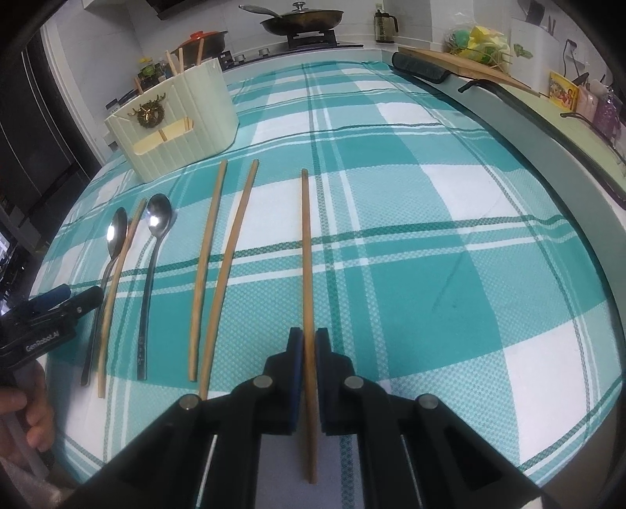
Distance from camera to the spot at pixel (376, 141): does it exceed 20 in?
no
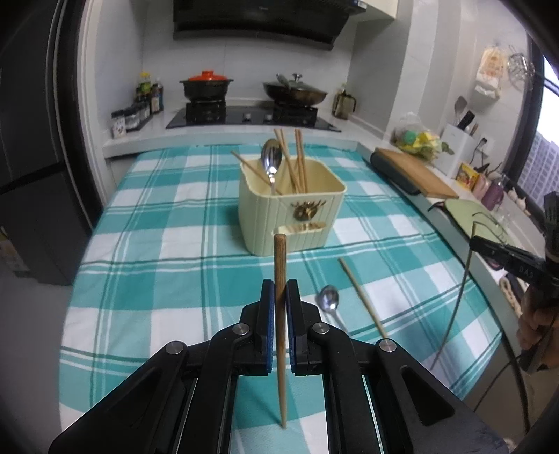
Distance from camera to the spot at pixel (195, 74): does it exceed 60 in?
no
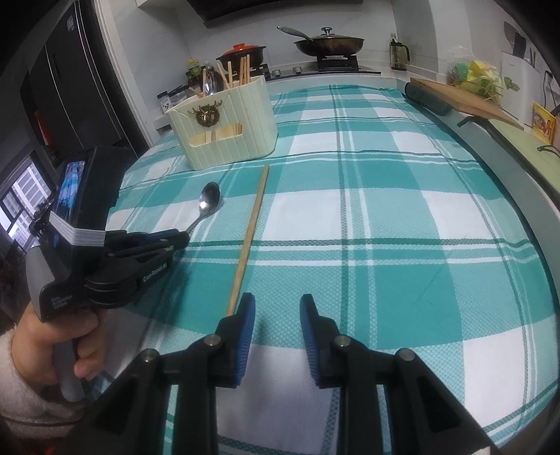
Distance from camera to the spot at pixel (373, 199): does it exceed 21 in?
no
